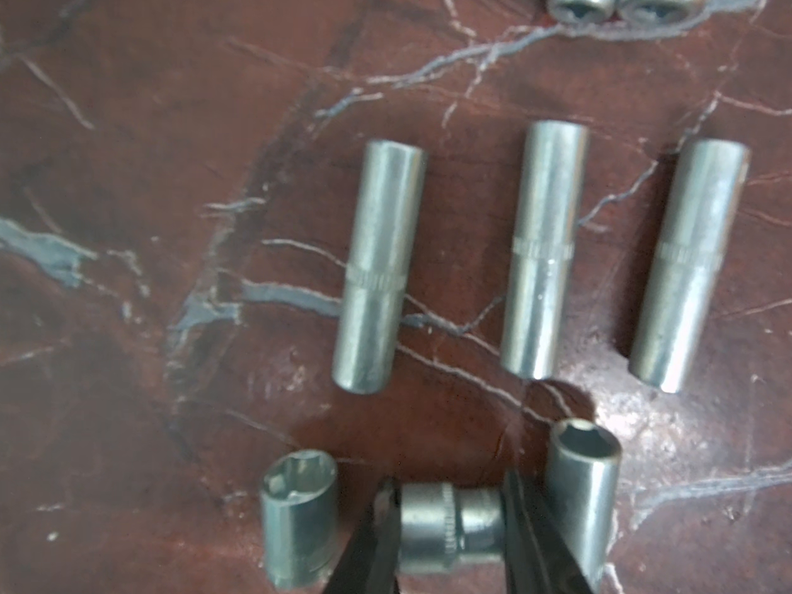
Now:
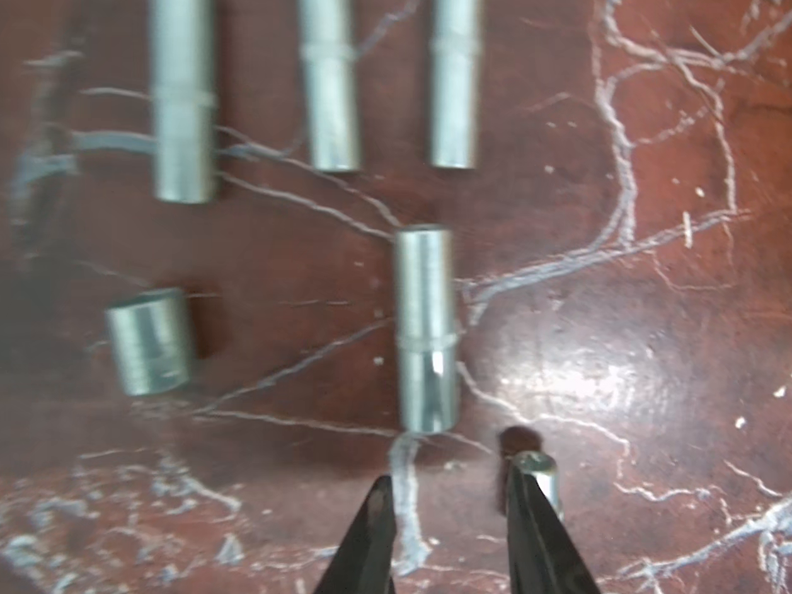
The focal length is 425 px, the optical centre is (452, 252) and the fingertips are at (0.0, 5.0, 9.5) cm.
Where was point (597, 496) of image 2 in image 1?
out of view
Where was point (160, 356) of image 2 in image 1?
[311, 553]
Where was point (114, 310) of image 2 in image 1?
[269, 498]
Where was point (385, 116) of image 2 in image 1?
[583, 303]
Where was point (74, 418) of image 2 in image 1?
[200, 561]
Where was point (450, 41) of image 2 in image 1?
[689, 253]
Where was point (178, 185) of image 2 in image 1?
[357, 373]
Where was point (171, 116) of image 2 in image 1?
[363, 303]
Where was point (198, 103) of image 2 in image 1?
[393, 289]
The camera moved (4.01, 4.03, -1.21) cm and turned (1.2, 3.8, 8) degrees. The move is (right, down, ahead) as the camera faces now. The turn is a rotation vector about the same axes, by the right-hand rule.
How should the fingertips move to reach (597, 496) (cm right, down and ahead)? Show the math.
Match in image 1: out of view, so can't triangulate
Depth: about 12.9 cm
Right of the camera: about 4.4 cm
Down from the camera: about 7.0 cm
Offset = (right, down, depth) - fingertips = (4.4, 7.0, 12.9) - (0.0, 5.0, 9.5) = (4.4, 2.0, 3.4) cm
Would the fingertips close on that exact spot? no
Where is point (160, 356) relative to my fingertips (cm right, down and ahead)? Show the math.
Match in image 1: (311, 553)
Lens distortion: small
Without the rotation = (311, 553) rotated by (-1.2, -3.8, -8) degrees = (323, 593)
Shift in y = 593 - 356 = 237 px
Pixels from centre = 593 - 252 = 341 px
Depth = (focal length * move down - pixels from centre * move ahead) / shift = (425 * 4.03 - 341 * (-1.21)) / 237 = (1712.75 - (-412.61)) / 237 = 2125.36 / 237 = 9.0 cm
Right of the camera = (x - centre x) * depth / focal length = (160 - 452) * 9.0 / 425 = -6.2 cm
Down from the camera = (y - centre y) * depth / focal length = (356 - 252) * 9.0 / 425 = 2.2 cm
Offset = (right, down, depth) - fingertips = (-6.2, 2.2, 9.0) - (0.0, 5.0, 9.5) = (-6.2, -2.8, -0.5) cm
Would the fingertips close on that exact spot? no
